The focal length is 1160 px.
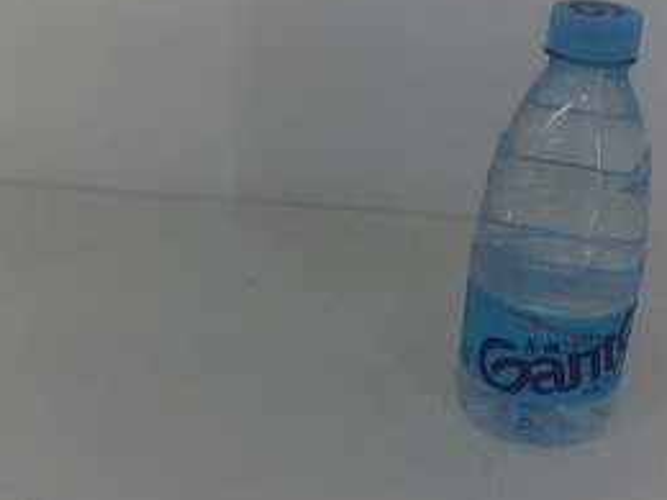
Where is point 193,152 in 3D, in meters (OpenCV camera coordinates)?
(-0.075, -0.052, 0.624)

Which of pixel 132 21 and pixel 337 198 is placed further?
pixel 337 198

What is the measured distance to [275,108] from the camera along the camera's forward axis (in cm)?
61.2

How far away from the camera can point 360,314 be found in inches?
20.99

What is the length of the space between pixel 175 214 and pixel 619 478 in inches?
11.43

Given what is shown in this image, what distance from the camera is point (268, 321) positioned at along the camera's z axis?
519 mm

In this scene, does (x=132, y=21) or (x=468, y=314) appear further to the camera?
(x=132, y=21)

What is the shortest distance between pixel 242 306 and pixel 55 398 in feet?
0.360

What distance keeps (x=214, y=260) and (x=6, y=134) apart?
141 mm

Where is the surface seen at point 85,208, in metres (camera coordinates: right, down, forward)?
(-0.131, -0.022, 0.618)

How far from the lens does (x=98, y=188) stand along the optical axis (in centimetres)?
63.5

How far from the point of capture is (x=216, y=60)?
601 mm

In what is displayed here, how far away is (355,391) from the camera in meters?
0.471

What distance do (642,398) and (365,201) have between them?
0.686 feet

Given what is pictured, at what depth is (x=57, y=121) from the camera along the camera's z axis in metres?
0.619

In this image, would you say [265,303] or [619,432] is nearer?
[619,432]

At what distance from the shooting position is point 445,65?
599 mm

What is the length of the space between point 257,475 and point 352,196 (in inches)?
9.79

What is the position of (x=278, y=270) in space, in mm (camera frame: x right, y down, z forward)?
(-27, 10, 567)

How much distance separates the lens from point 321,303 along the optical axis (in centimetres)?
53.9

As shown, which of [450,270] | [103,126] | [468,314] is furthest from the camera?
[103,126]

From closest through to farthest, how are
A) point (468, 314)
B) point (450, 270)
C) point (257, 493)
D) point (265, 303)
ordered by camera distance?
point (257, 493), point (468, 314), point (265, 303), point (450, 270)

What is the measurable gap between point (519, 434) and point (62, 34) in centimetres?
31.8
